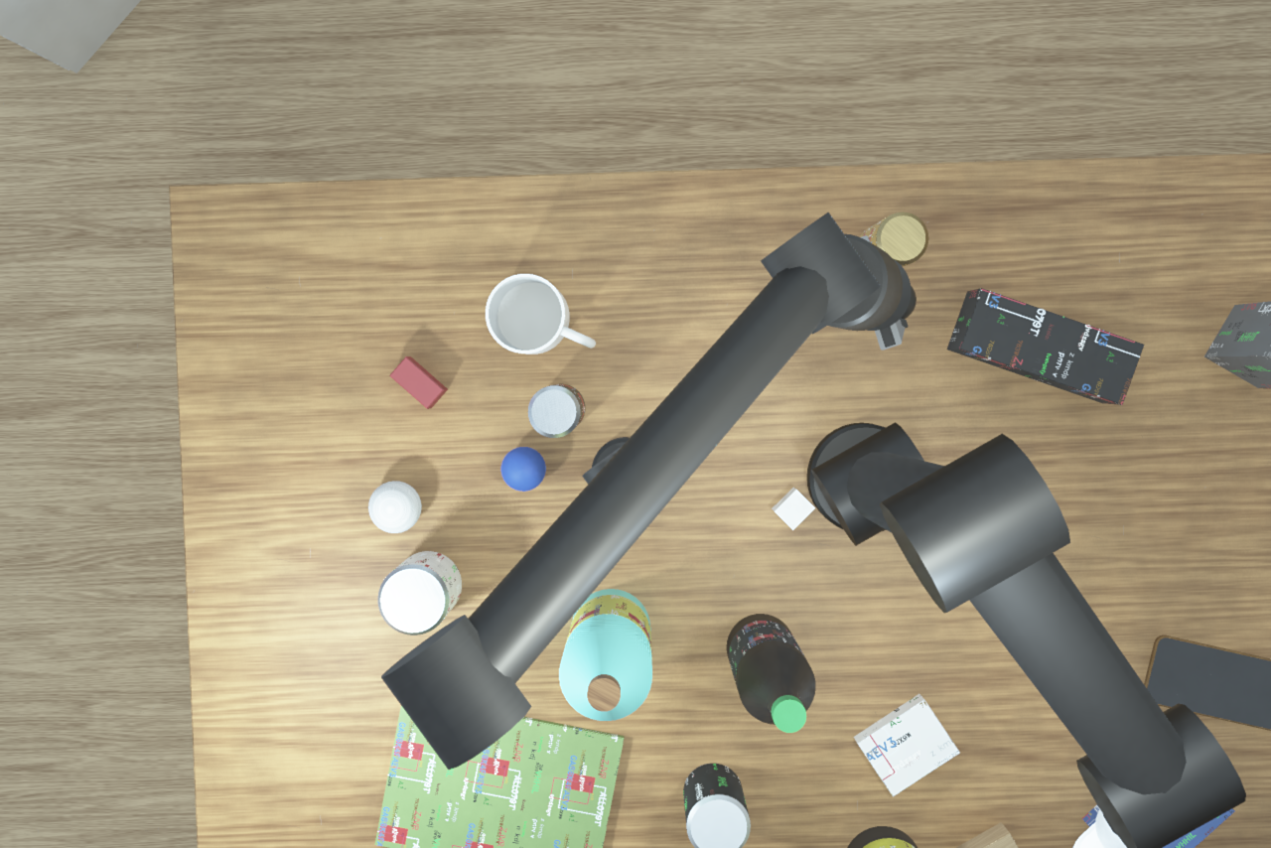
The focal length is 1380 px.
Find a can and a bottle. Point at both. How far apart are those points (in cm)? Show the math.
Can: pixel (900, 236), depth ~ 138.2 cm
Bottle: pixel (771, 671), depth ~ 131.5 cm
Gap across the image ~ 44.5 cm
Depth gap = 138.2 - 131.5 = 6.7 cm
Distance = sqrt(gap across the image**2 + depth gap**2) = sqrt(44.5**2 + 6.7**2) = 45.0 cm
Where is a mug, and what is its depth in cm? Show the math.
Pixel: (529, 316)
Edge pixels: (533, 275), (543, 351)
Size in the image = sqrt((543 - 533)**2 + (351 - 275)**2) = 77 px
Actual size ~ 8.4 cm
Depth = focal length * actual size / size in the image = 1380 * 8.4 / 77 = 150.5 cm
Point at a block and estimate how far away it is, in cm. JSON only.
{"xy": [792, 508], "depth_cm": 149.8}
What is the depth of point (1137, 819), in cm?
111.6
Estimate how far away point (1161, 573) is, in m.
1.530
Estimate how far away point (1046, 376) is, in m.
1.455
